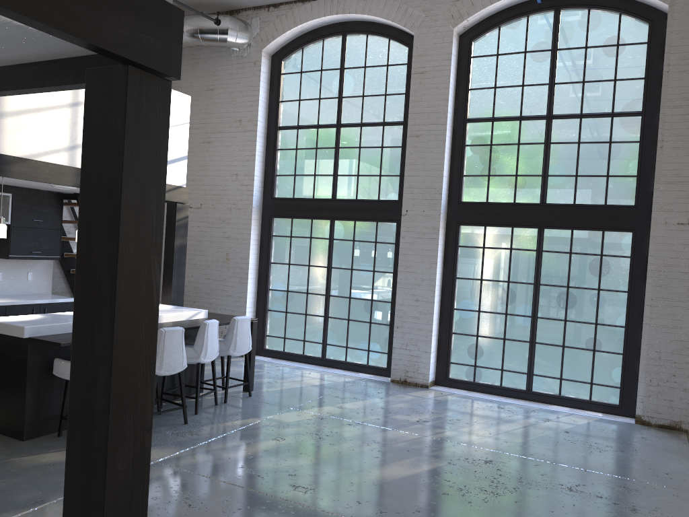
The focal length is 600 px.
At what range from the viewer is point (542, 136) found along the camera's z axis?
7.59 m

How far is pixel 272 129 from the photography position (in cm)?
938

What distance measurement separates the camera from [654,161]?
6.97m

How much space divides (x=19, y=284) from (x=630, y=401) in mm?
7870

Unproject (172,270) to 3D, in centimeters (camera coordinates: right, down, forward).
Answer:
(-207, 4, 717)

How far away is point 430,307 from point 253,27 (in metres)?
5.09

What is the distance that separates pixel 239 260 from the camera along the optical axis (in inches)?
367

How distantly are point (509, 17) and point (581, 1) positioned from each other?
2.83ft

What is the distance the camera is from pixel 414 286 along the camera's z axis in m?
8.03

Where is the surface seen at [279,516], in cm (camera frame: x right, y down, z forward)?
(-42, 162, 388)

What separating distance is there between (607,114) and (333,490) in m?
5.57

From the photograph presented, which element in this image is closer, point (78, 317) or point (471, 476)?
point (78, 317)

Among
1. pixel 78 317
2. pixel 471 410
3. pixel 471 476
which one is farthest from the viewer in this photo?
pixel 471 410

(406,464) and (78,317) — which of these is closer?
(78,317)

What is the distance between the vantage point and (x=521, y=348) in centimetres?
770

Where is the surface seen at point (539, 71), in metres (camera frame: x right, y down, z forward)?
(2.49, -2.50, 7.61)

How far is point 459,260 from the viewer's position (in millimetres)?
8078

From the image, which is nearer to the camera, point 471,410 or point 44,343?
point 44,343

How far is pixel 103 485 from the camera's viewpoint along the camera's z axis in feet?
5.14

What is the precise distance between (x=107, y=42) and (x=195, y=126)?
8677 millimetres

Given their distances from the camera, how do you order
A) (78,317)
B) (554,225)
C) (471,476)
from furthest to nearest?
(554,225), (471,476), (78,317)

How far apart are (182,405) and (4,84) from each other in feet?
14.0

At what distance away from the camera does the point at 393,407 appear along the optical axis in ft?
22.4
